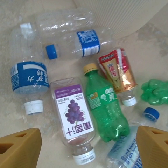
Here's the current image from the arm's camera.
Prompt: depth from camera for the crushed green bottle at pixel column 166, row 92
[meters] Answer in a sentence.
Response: Relative to the camera, the crushed green bottle at pixel column 166, row 92 sits at a depth of 0.303 meters.

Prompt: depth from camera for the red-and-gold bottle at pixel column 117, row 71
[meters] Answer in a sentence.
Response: Relative to the camera, the red-and-gold bottle at pixel column 117, row 71 sits at a depth of 0.286 meters.

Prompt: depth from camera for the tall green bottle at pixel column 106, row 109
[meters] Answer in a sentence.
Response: Relative to the camera, the tall green bottle at pixel column 106, row 109 sits at a depth of 0.256 meters.

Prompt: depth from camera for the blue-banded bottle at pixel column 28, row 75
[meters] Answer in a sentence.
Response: Relative to the camera, the blue-banded bottle at pixel column 28, row 75 sits at a depth of 0.231 meters.

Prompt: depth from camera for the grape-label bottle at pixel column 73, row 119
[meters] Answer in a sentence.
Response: Relative to the camera, the grape-label bottle at pixel column 73, row 119 sits at a depth of 0.250 meters.

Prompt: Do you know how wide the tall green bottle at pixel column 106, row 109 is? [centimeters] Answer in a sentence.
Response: The width of the tall green bottle at pixel column 106, row 109 is 5.5 centimeters.

